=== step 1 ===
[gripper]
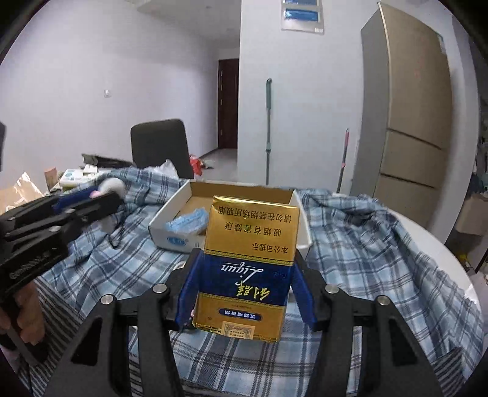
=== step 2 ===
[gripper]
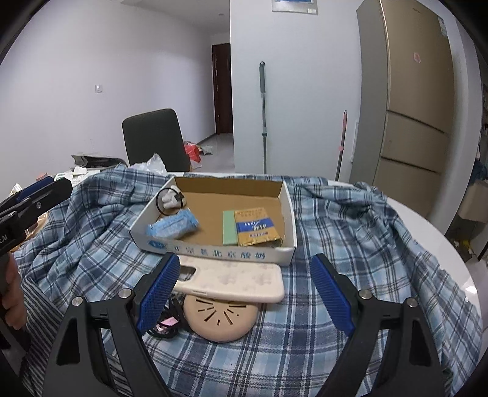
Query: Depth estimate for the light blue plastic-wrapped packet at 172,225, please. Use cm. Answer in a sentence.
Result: The light blue plastic-wrapped packet at 172,225 sits 27.4cm from the camera.
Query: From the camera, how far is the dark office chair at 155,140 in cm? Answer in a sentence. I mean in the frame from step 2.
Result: The z-distance from the camera to the dark office chair at 155,140 is 98.5cm.
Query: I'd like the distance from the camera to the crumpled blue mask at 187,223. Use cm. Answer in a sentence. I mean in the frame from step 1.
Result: The crumpled blue mask at 187,223 appears at a camera distance of 29.2cm.
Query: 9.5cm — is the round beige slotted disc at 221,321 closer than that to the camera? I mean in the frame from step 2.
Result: Nope
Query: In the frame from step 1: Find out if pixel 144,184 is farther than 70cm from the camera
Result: Nope
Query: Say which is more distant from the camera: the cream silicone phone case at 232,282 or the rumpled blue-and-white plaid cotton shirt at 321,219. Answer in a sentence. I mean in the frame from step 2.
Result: Of the cream silicone phone case at 232,282 and the rumpled blue-and-white plaid cotton shirt at 321,219, the more distant from the viewpoint is the rumpled blue-and-white plaid cotton shirt.
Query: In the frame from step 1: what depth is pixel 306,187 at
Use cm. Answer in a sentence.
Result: The depth of pixel 306,187 is 143.9cm.
